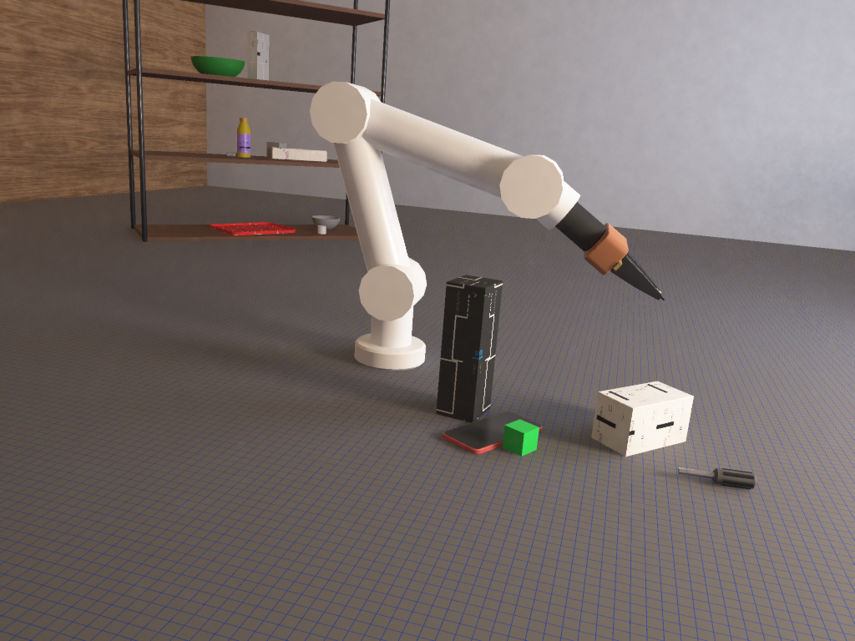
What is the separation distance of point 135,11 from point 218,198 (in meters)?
1.647

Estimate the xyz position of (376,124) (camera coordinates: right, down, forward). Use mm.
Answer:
(-86, -329, 1176)

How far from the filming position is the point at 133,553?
68.3 centimetres

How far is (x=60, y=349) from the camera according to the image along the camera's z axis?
1243 mm

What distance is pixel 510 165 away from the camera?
111.8 centimetres

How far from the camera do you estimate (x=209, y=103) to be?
14.007 ft

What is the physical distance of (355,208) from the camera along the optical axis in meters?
1.229

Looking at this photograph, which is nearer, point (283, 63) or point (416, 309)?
point (416, 309)

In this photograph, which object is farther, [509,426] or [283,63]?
[283,63]

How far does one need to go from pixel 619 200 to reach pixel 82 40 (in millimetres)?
2768

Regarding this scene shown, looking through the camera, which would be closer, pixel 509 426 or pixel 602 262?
pixel 509 426

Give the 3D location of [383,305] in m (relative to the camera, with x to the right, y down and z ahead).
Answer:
(-0.078, -0.026, 1.237)

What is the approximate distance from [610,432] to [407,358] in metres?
0.407

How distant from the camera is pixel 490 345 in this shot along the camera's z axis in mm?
1061

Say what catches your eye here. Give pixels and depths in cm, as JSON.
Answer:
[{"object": "box", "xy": [468, 347], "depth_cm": 102.9}, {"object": "screwdriver", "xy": [725, 476], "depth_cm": 90.4}]

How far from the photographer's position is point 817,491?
917mm

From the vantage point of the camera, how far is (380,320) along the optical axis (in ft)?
4.149

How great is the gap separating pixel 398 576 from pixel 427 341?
0.796 m
